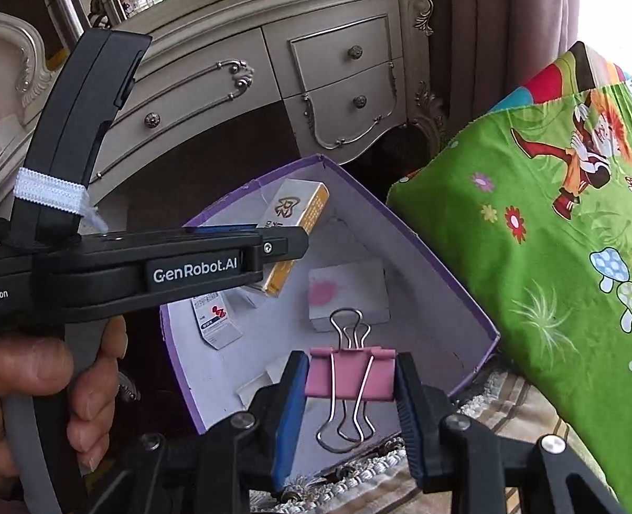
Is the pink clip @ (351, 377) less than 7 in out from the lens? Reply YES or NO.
YES
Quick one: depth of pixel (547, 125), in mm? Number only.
291
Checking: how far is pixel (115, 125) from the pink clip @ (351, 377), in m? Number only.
0.555
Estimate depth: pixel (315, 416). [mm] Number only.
310
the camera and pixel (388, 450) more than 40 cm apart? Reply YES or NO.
NO
